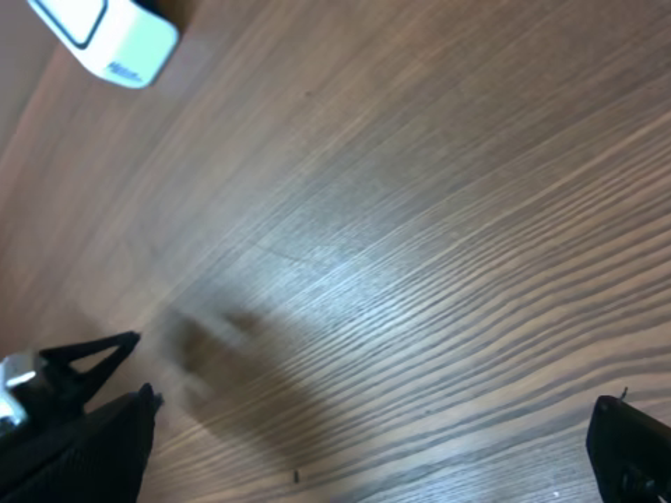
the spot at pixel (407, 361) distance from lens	14.2 in
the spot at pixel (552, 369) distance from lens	11.7 in
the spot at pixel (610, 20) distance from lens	10.1 in
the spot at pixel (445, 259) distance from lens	13.1 in
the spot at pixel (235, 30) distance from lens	16.9 in
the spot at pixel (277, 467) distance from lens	17.9 in
